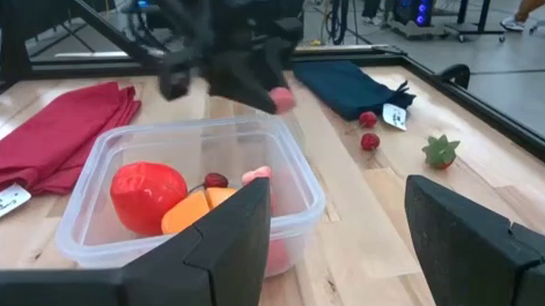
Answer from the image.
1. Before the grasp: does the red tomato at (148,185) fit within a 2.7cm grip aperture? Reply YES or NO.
NO
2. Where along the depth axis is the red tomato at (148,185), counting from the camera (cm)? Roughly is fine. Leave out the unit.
30
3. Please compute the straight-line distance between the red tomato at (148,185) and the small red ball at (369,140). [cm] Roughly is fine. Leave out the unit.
26
